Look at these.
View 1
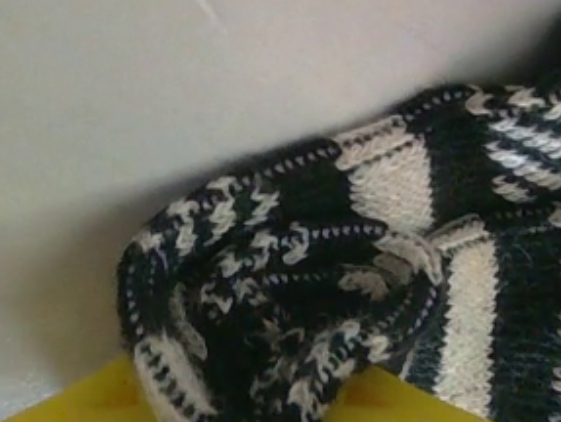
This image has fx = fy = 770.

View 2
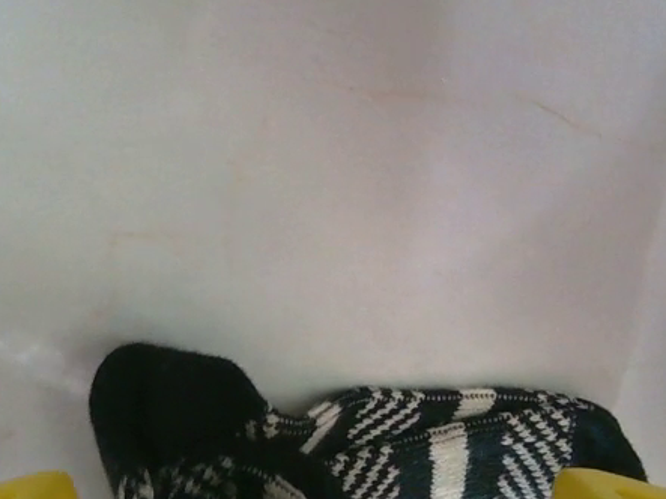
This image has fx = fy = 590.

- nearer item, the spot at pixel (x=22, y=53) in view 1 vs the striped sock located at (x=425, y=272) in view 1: spot at pixel (x=22, y=53) in view 1
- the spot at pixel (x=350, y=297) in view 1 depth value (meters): 0.090
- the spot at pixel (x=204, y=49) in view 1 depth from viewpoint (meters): 0.075
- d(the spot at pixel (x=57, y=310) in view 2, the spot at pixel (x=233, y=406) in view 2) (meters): 0.044
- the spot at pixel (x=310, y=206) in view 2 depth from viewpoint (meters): 0.136
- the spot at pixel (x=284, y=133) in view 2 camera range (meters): 0.129
